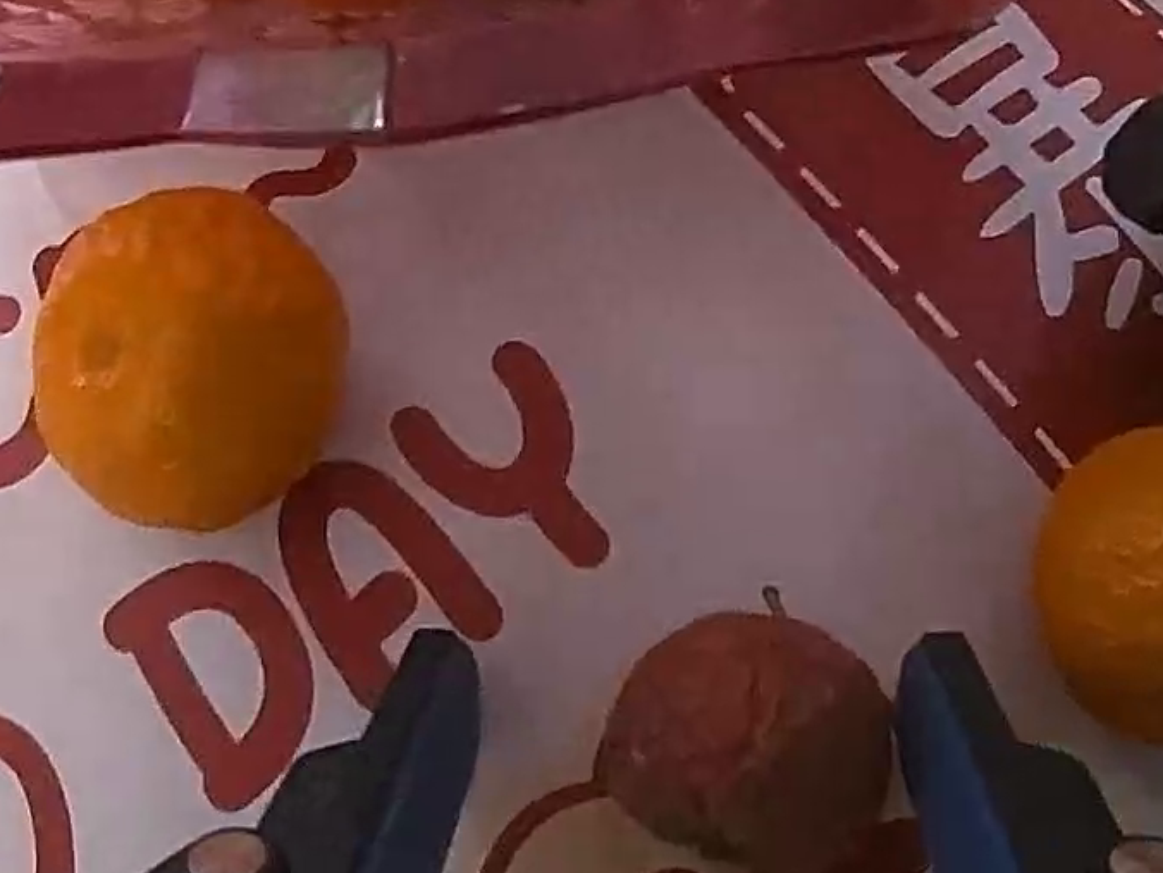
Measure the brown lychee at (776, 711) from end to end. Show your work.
Real size ≈ 2.8 cm
Edges: (682, 847), (830, 635)
Size in pixels = sqrt((830 - 682)^2 + (847 - 635)^2) = 259 px
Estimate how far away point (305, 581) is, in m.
0.130
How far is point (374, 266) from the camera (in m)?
0.148
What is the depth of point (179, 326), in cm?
10.7
